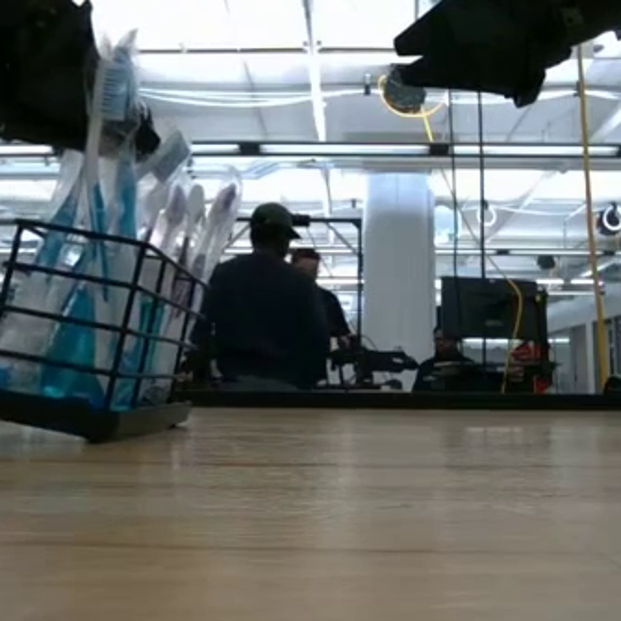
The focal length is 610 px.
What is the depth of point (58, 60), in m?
0.314
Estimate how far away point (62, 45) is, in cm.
30.2
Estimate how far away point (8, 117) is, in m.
0.343
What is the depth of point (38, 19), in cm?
28.9
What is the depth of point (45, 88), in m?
0.300
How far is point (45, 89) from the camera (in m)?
0.299
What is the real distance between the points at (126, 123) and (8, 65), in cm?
7.7
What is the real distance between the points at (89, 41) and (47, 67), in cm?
2.8
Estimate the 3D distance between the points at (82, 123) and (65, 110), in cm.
1.2
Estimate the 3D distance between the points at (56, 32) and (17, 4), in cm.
5.3
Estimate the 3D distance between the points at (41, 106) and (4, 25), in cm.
5.8
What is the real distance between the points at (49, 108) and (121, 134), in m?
0.037
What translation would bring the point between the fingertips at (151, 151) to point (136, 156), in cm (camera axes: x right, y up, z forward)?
-1.0, -0.3, 0.3
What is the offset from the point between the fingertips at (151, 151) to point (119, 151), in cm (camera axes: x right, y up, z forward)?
-1.8, -0.1, -0.2
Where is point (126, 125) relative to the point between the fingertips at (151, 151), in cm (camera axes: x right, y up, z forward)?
-0.6, 0.8, -2.3
